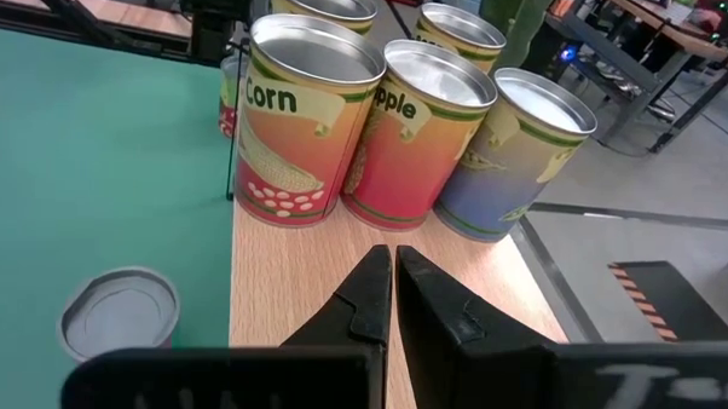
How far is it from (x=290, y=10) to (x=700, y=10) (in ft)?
12.10

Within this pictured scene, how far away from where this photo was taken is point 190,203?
402mm

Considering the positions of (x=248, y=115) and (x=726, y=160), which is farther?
(x=726, y=160)

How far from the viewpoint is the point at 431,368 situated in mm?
72

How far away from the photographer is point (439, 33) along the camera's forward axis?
0.27 meters

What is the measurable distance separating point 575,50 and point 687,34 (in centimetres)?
75.4

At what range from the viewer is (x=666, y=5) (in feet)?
9.40

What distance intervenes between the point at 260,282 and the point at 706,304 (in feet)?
8.30

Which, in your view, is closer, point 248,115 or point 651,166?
point 248,115

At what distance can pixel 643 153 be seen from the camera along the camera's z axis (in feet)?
10.10

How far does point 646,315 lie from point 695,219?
124.5 centimetres

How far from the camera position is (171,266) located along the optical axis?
1.144 ft

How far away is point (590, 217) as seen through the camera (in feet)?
7.26

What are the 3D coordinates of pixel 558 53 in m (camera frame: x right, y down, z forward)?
(1.564, -1.214, 3.137)

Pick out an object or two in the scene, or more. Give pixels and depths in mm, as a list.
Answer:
- cans (305, 117): 184 mm

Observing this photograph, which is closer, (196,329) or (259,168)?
(259,168)

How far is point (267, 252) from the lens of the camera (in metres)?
0.22

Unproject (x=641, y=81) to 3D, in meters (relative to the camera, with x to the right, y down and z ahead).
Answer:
(1.996, -0.883, 2.794)
